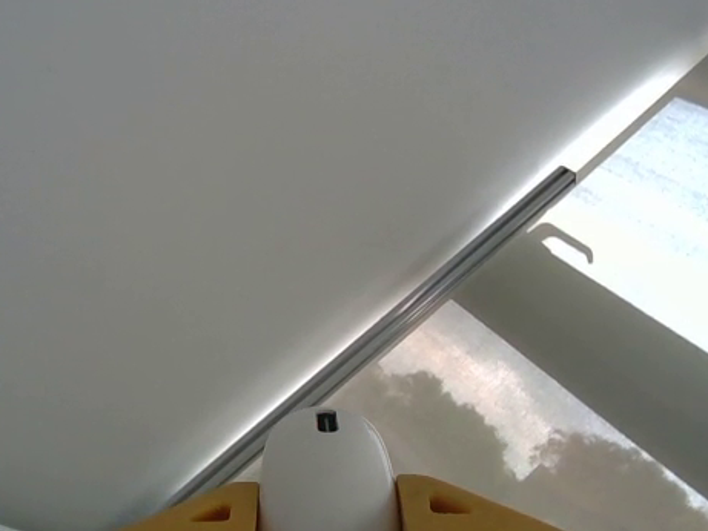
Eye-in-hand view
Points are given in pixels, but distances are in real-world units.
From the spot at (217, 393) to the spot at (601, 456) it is 0.531 m.
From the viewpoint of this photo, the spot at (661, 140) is 1.078 m away.
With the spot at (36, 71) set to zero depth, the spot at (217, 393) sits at 0.358 m.
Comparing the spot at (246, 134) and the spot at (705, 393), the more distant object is the spot at (705, 393).
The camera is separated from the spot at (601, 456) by 0.818 m.
